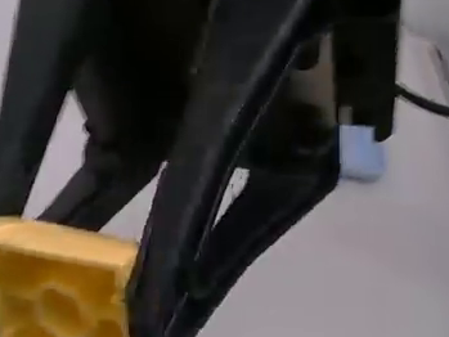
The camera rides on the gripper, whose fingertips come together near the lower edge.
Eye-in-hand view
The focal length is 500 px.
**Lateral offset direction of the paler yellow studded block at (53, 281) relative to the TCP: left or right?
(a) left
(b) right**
(a)

